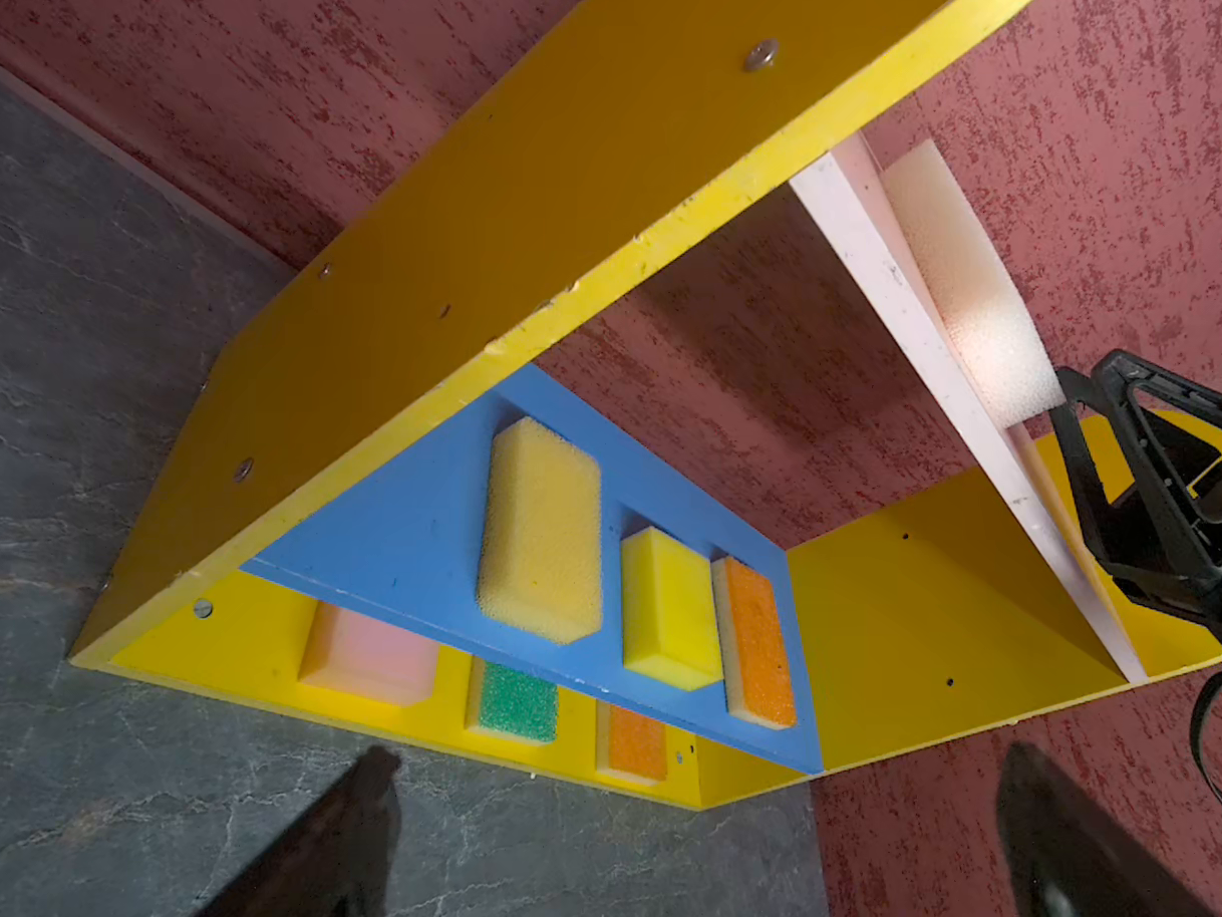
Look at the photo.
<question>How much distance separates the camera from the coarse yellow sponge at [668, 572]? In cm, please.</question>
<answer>roughly 46.2 cm</answer>
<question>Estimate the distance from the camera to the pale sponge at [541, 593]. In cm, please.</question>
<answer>roughly 36.2 cm</answer>
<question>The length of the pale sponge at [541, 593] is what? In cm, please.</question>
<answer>roughly 11.7 cm</answer>
